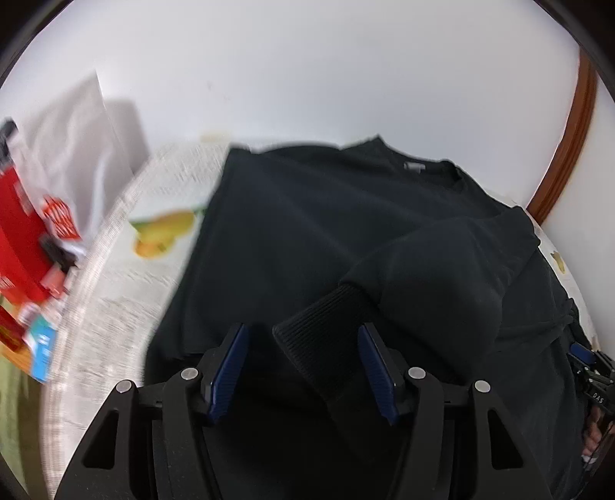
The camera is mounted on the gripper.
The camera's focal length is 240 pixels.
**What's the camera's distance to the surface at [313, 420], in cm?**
The surface at [313, 420] sits about 10.6 centimeters away.

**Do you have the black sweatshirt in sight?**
Yes

